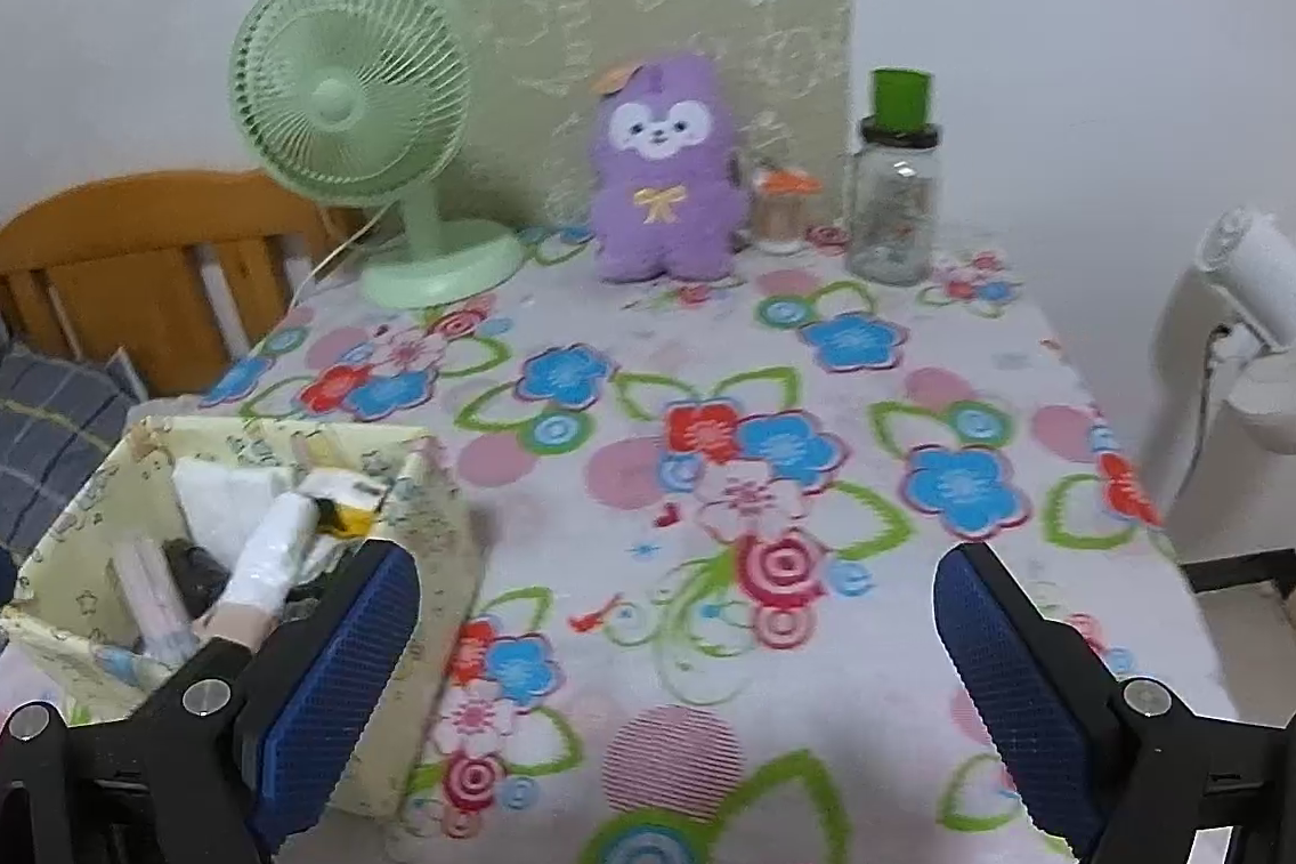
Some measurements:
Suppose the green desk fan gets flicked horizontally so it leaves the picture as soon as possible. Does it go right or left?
Left
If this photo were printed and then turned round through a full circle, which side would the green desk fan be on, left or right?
Left
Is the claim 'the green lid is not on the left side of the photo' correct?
Yes
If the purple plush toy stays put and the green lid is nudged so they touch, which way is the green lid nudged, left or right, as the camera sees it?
Left
